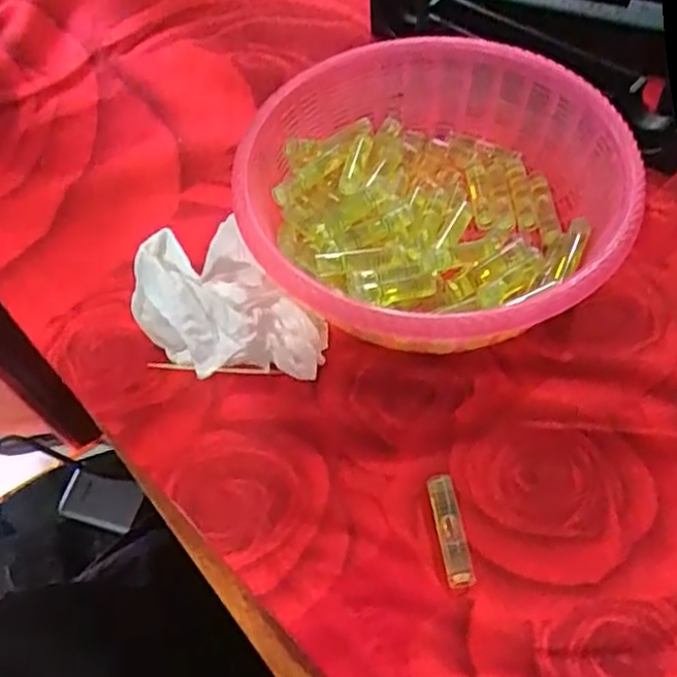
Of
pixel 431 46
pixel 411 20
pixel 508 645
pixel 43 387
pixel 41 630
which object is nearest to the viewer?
pixel 508 645

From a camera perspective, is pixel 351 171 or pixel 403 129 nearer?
pixel 351 171

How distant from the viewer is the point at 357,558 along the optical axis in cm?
26.5

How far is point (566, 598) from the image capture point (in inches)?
10.10

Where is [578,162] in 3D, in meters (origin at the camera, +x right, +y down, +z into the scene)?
(0.115, -0.085, 0.345)

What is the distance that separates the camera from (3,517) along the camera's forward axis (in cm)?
64.5

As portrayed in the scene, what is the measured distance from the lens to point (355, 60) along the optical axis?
35.1 cm

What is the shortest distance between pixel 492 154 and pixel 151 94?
0.201m

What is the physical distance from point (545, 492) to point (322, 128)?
0.205m

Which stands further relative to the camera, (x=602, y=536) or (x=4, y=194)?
(x=4, y=194)

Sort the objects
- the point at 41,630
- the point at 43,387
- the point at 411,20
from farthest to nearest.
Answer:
the point at 43,387
the point at 411,20
the point at 41,630

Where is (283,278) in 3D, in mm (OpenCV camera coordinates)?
(-22, -24, 281)

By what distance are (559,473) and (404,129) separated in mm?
193

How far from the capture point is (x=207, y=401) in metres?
0.303

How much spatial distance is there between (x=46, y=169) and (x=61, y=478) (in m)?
0.363

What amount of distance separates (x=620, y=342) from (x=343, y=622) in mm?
165

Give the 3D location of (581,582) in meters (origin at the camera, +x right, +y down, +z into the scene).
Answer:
(0.088, 0.088, 0.260)

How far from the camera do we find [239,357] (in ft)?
0.988

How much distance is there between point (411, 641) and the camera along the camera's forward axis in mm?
248

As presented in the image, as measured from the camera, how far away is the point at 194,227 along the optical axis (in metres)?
0.359

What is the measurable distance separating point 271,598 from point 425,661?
0.192ft

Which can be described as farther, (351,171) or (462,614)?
(351,171)

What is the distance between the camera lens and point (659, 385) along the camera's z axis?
29.4cm
